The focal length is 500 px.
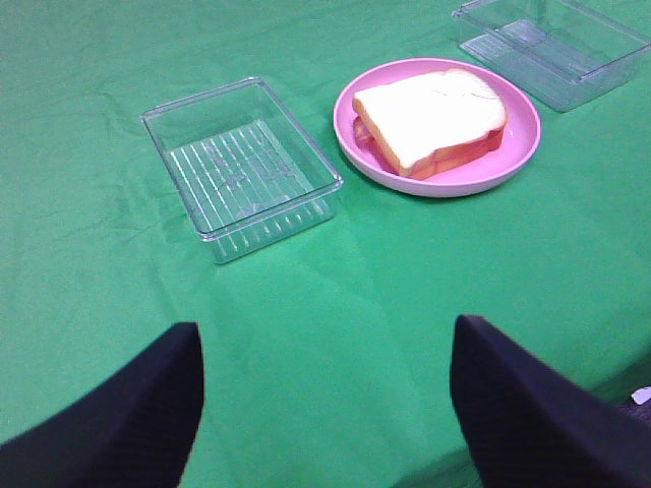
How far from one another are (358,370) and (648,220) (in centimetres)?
30.9

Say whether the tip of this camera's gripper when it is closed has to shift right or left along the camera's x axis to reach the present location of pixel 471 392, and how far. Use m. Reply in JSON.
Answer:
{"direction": "right", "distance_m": 0.032}

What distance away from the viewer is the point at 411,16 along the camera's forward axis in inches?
28.58

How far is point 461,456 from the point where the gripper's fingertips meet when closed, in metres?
0.270

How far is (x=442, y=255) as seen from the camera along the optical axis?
17.50 inches

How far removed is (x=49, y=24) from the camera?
0.733 m

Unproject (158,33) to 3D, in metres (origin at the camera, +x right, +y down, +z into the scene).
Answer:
(-0.232, -0.265, 0.710)

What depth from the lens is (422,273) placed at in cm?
43.2

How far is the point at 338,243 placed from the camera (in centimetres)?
45.6

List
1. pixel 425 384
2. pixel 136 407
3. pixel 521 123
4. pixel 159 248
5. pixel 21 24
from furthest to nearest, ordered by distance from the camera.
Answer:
1. pixel 21 24
2. pixel 521 123
3. pixel 159 248
4. pixel 425 384
5. pixel 136 407

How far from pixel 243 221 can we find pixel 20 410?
21.0 cm

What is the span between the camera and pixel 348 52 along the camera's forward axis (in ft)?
2.192

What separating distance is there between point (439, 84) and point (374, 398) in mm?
346

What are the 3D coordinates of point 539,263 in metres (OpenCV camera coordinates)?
(0.187, 0.037, 0.437)

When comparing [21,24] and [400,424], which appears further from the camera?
[21,24]

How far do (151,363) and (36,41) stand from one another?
0.762 m

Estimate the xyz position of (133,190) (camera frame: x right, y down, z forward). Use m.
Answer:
(-0.190, -0.031, 0.507)

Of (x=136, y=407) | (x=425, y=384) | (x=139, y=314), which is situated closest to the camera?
(x=136, y=407)

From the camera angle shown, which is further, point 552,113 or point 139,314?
point 552,113

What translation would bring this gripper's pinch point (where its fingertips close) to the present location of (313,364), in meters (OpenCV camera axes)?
(-0.007, 0.077, 0.261)

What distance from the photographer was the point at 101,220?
0.482m

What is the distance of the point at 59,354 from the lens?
393 millimetres

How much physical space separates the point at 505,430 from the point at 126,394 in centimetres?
6.7

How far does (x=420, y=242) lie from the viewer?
1.491 feet

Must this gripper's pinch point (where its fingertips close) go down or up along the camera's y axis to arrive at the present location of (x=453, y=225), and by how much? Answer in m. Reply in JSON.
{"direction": "up", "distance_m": 0.028}

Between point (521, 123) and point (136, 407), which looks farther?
point (521, 123)

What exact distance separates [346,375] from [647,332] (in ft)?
0.778
